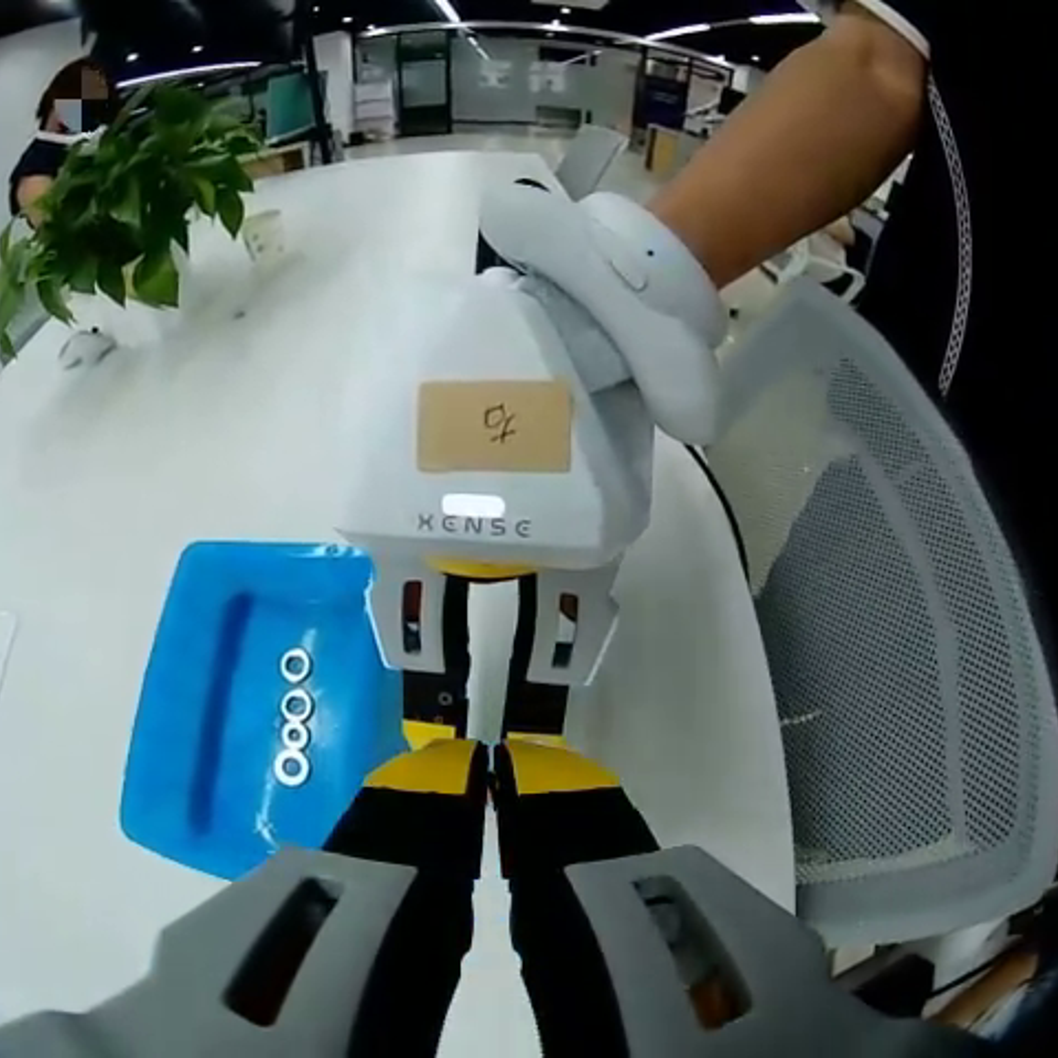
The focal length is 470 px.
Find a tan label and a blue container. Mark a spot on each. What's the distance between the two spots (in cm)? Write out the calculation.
Tan label: at (474, 424), depth ≈ 7.7 cm
Blue container: at (206, 799), depth ≈ 18.7 cm
Difference across the image ≈ 22.1 cm
Depth difference = 18.7 − 7.7 = 11.0 cm
Total distance = √(difference across the image² + depth difference²) = √(22.1² + 11.0²) = 24.7 cm
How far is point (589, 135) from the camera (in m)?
0.822
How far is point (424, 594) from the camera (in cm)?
15.7
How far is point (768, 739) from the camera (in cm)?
21.4
